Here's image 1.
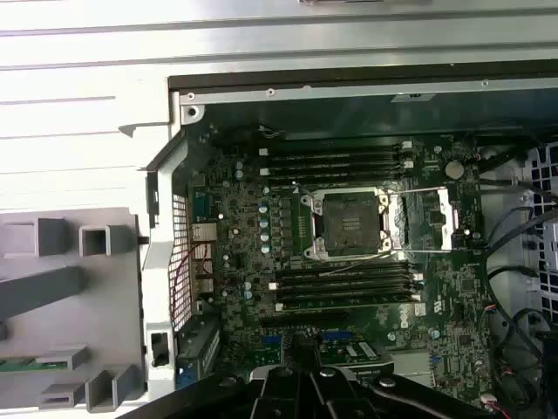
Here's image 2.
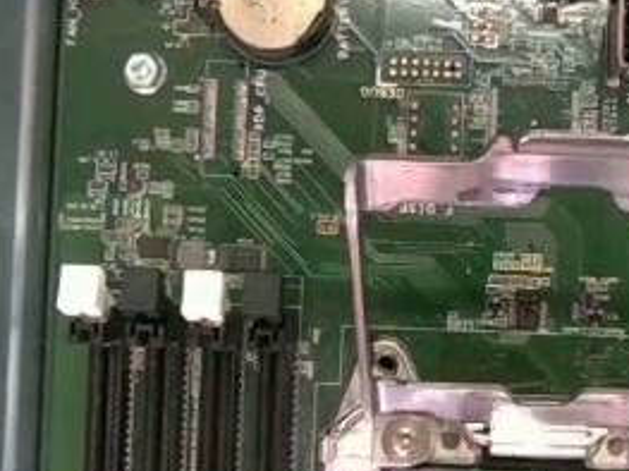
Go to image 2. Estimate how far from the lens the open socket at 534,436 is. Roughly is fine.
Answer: 16cm
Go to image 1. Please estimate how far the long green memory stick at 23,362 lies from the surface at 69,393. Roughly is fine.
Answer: 6cm
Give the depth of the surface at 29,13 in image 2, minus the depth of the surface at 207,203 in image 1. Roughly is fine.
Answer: -18cm
